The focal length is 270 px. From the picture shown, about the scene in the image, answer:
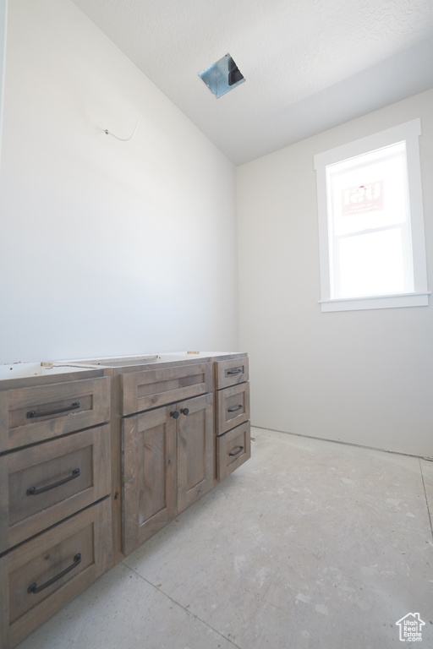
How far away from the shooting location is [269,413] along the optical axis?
9.03 ft

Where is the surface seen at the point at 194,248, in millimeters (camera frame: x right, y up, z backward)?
(-187, 656, -2375)

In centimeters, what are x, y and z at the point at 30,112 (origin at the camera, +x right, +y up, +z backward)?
(-88, 100, -129)

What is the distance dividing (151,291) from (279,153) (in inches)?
80.4

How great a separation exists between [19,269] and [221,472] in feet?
4.78

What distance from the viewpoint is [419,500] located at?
1520 millimetres

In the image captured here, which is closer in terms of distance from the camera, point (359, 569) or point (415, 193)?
point (359, 569)

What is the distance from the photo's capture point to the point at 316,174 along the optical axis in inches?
100

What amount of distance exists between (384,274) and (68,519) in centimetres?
262

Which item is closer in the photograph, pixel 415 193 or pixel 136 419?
pixel 136 419

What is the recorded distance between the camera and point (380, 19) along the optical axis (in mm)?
1622

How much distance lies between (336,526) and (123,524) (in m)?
1.00

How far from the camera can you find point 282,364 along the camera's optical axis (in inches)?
106

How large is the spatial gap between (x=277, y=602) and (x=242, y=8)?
2.83 m

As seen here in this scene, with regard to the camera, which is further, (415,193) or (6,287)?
(415,193)

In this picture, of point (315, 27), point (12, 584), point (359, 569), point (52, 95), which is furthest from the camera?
point (315, 27)

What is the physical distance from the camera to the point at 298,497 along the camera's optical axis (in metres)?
1.55

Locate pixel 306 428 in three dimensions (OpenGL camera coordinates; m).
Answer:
(0.84, -0.97, -2.54)

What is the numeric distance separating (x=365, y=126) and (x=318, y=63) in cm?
73

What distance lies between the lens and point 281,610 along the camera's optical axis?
91 centimetres

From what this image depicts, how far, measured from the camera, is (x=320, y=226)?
252cm

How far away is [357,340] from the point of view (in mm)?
2350

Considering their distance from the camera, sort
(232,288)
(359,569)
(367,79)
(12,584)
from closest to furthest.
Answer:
(12,584) < (359,569) < (367,79) < (232,288)
